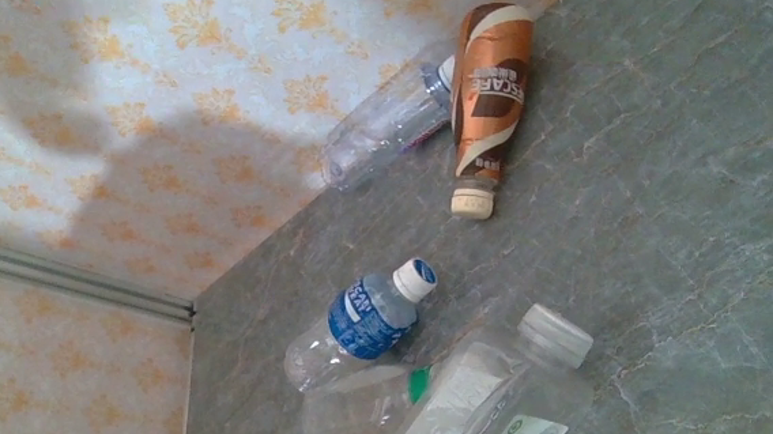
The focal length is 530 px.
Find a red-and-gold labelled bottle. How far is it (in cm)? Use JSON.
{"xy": [493, 57], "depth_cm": 40.5}
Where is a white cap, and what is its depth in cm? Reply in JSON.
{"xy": [414, 279], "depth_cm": 41.9}
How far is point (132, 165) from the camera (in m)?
0.618
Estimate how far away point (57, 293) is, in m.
0.807
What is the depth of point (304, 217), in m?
0.669
